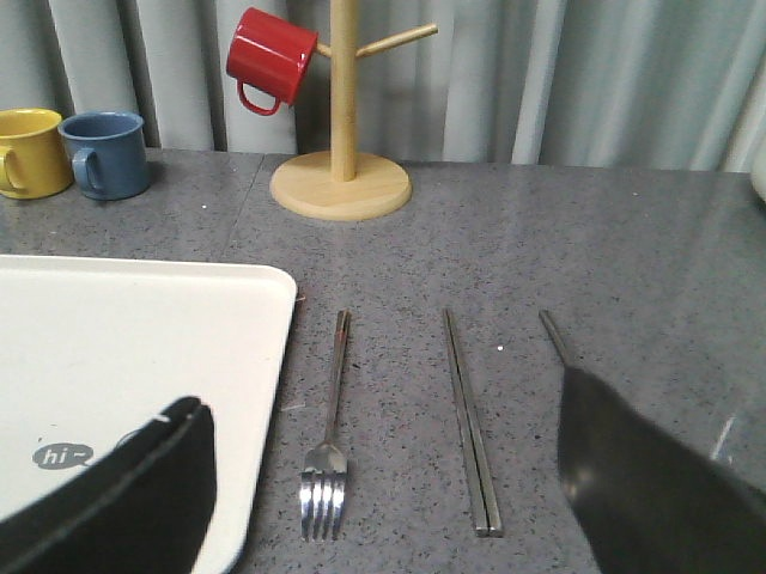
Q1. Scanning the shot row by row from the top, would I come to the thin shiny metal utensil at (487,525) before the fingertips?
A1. no

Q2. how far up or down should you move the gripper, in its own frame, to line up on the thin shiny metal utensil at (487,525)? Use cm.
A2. down 16.0

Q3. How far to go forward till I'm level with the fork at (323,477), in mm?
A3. 169

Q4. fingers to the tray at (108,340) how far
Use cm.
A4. 35.3

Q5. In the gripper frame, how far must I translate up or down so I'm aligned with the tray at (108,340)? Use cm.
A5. down 11.8

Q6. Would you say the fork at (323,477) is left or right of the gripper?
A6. left

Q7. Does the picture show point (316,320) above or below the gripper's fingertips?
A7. above

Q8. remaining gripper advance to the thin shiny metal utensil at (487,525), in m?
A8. 0.145

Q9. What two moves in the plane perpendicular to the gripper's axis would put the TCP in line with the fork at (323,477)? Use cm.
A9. left 3.5 / down 15.0

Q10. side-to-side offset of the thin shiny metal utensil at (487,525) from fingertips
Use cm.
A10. right 5.2

